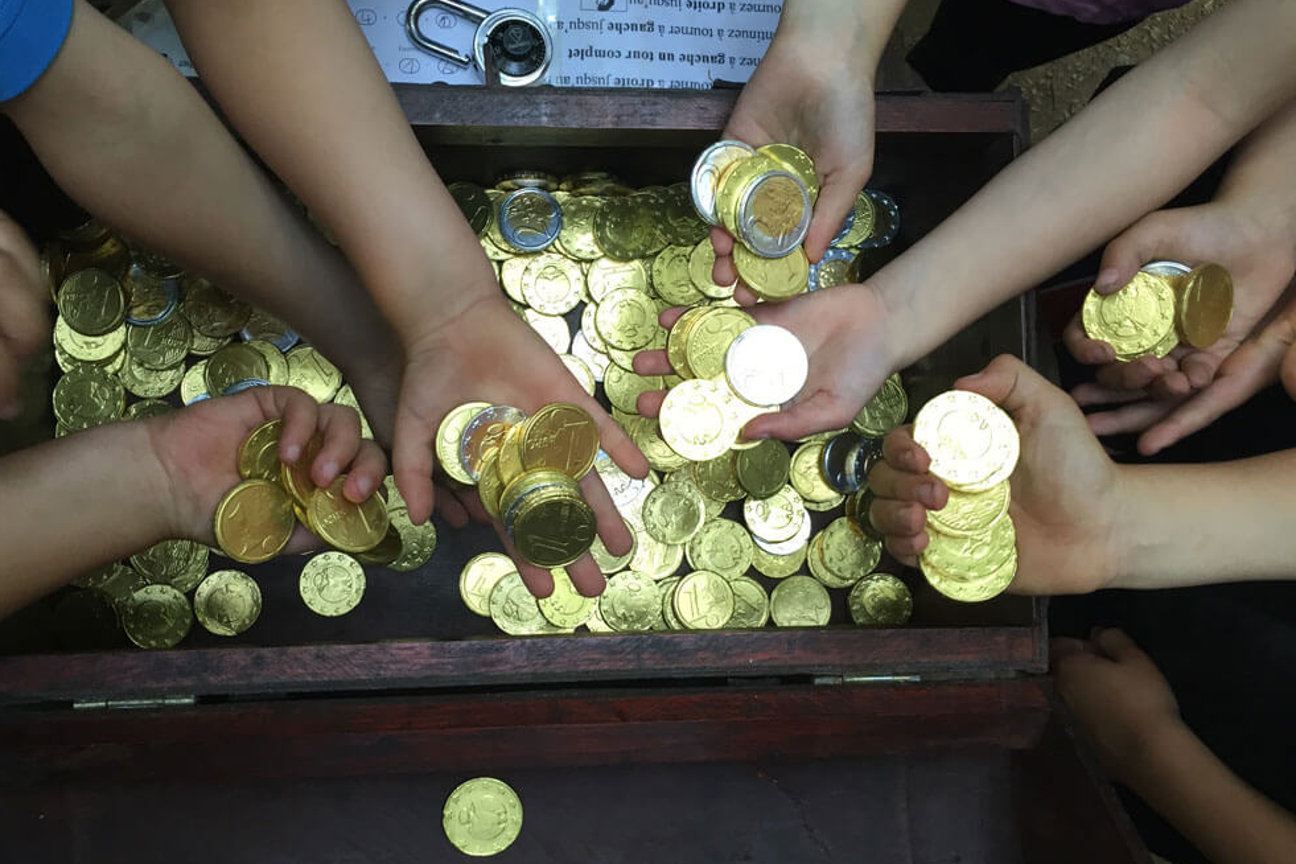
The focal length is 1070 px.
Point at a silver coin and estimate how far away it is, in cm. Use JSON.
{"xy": [766, 365], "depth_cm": 41.4}
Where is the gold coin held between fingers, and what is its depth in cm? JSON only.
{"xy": [254, 522], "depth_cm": 38.5}
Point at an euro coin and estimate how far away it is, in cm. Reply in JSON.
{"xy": [967, 440], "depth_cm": 40.4}
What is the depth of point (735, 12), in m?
0.51
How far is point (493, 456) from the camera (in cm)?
37.9
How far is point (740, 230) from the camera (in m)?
0.40
